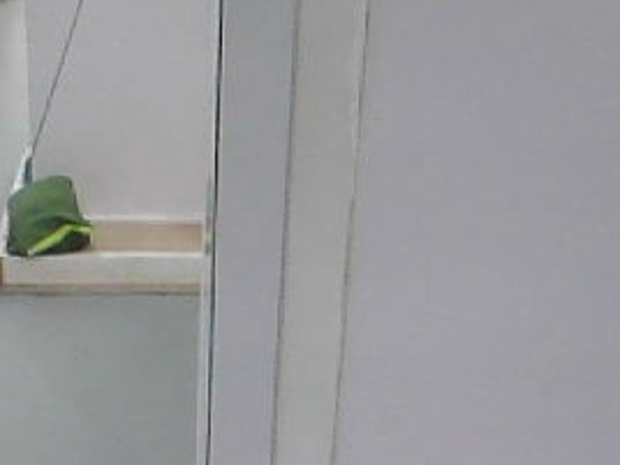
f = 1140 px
Question: What's the distance from my viewpoint to the white jamb @ [292, 176] in meters? Roughly is fine.
Answer: The range from the camera to the white jamb @ [292, 176] is 0.52 m.

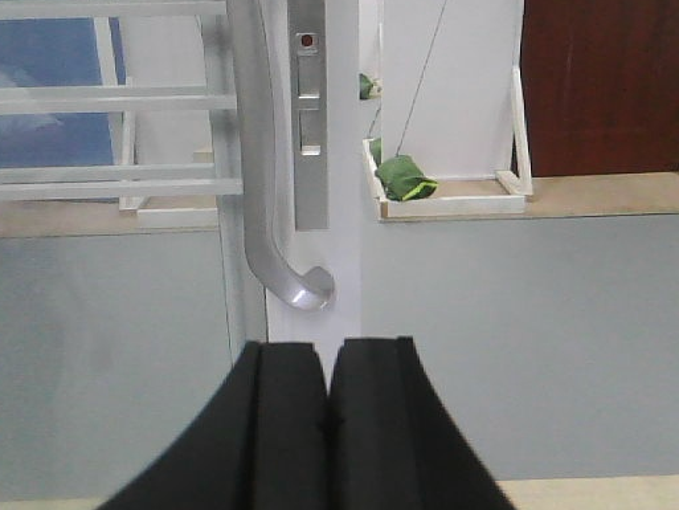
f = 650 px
Question: What's the distance from my viewpoint to the surface at [629, 217] in meters? Roughly is fine.
Answer: The range from the camera to the surface at [629, 217] is 2.65 m.

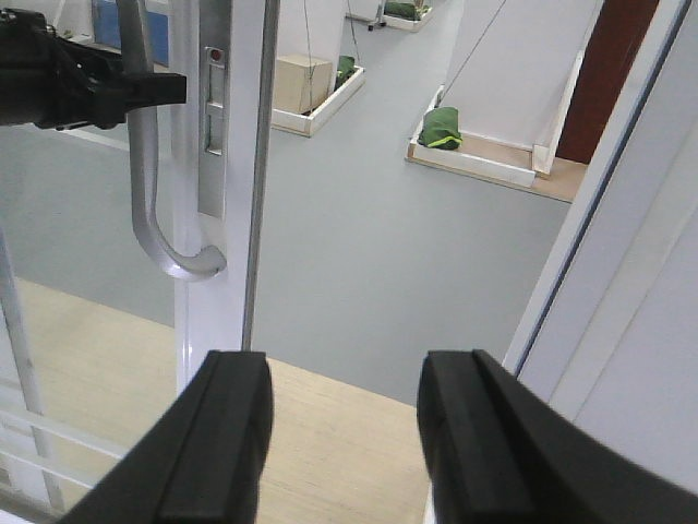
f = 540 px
Question: What's the distance from my viewpoint to the handle @ [147, 186] in meters? Roughly is fine.
Answer: The range from the camera to the handle @ [147, 186] is 0.46 m.

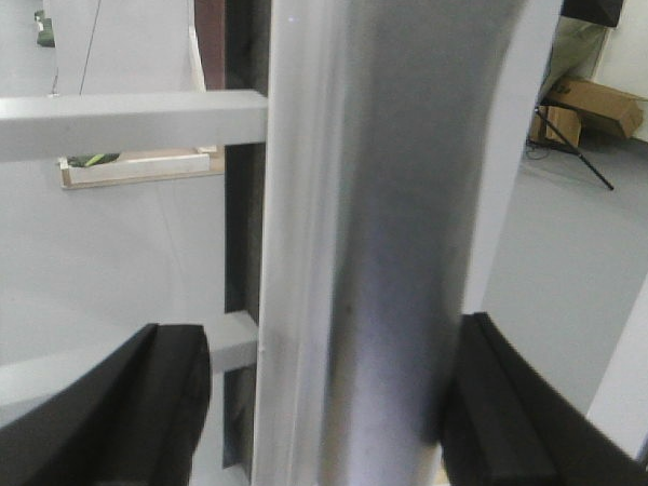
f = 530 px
Question: What's the distance from my viewpoint to the handle @ [399, 252] in meters? Roughly is fine.
Answer: The range from the camera to the handle @ [399, 252] is 0.10 m.

